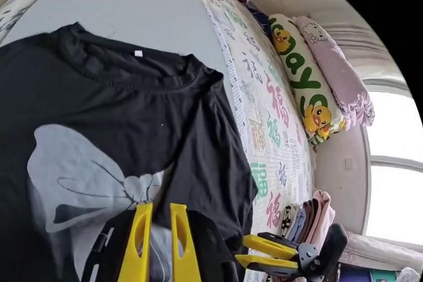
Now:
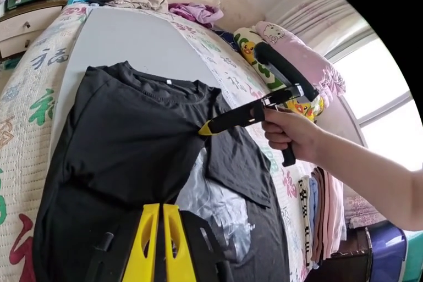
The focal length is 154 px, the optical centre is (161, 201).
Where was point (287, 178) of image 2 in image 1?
[274, 205]
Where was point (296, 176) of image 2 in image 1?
[286, 201]
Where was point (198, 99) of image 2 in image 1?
[181, 85]
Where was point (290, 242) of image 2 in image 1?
[249, 275]
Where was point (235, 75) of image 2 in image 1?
[254, 59]
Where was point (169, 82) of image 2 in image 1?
[139, 53]
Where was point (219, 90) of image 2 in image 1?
[220, 76]
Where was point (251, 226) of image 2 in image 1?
hidden
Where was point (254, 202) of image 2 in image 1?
hidden
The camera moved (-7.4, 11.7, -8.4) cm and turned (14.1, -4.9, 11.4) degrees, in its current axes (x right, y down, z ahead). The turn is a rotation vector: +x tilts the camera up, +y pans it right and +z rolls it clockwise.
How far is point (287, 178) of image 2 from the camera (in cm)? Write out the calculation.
In image 1: (274, 205)
Lens distortion: too large to triangulate
Depth by eye ≈ 46.1 cm
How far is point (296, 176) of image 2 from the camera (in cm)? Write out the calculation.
In image 1: (286, 201)
Lens distortion: too large to triangulate
Depth by eye ≈ 51.1 cm
